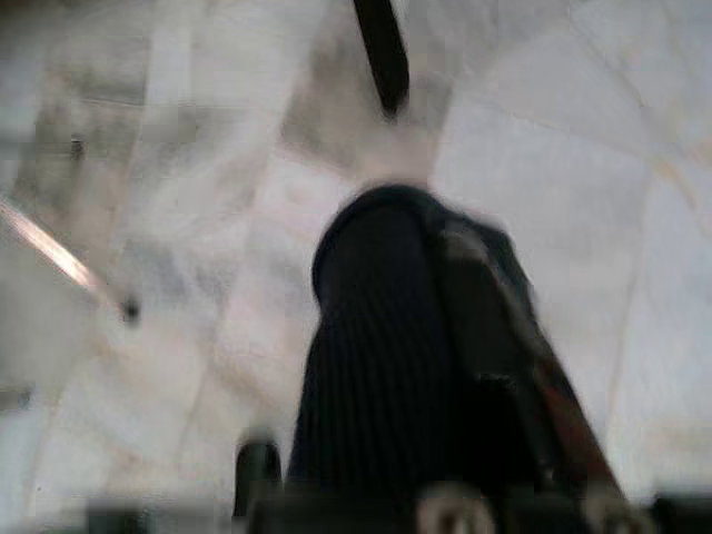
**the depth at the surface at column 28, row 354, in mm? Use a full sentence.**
From the lens, the surface at column 28, row 354 is about 838 millimeters away.

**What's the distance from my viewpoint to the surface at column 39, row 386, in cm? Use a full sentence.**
The depth of the surface at column 39, row 386 is 80.9 centimeters.

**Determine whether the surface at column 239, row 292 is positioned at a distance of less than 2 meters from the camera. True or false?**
True.

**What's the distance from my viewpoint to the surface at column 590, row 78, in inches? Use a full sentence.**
Measured from the camera, the surface at column 590, row 78 is 28.5 inches away.

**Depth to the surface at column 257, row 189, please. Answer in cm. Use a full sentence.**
In this image, the depth of the surface at column 257, row 189 is roughly 81.3 centimeters.

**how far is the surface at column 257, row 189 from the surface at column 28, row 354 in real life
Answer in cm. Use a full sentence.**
The surface at column 28, row 354 and the surface at column 257, row 189 are 53.3 centimeters apart.

